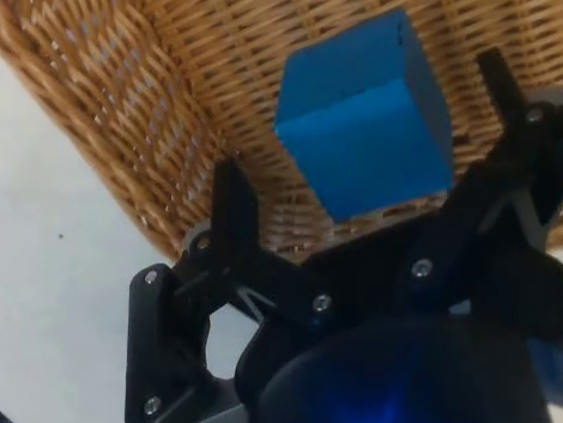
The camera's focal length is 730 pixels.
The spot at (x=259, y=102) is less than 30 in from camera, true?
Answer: Yes.
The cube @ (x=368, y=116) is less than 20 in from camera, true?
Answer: Yes.
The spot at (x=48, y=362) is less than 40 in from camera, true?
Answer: Yes.
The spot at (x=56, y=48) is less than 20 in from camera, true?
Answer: Yes.
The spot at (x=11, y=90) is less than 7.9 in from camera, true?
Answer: No.
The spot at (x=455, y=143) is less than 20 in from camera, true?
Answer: Yes.
